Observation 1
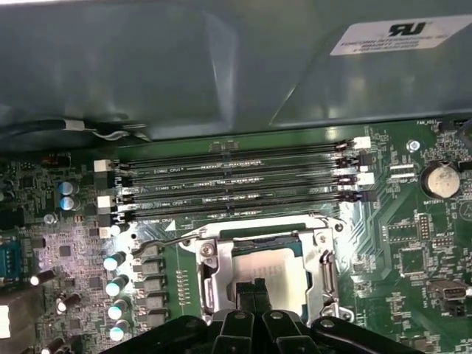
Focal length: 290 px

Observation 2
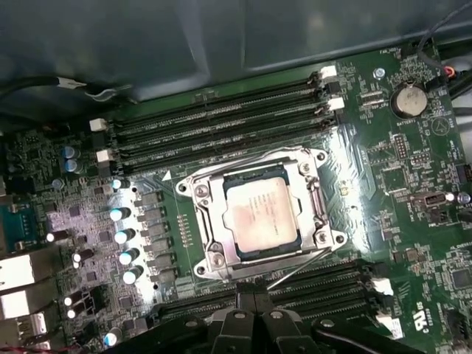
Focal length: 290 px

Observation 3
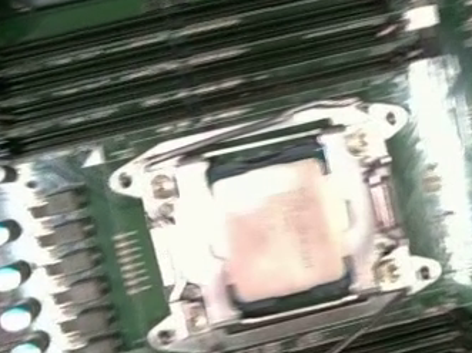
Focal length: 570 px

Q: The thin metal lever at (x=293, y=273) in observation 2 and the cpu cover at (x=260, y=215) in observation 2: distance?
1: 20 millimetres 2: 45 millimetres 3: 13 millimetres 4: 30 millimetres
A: 2
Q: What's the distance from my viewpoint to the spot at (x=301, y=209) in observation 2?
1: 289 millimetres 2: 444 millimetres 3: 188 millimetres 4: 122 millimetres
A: 3
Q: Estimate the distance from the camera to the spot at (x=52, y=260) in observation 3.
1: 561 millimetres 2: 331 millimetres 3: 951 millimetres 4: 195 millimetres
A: 4
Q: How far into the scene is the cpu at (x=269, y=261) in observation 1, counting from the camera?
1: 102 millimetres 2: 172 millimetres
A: 2
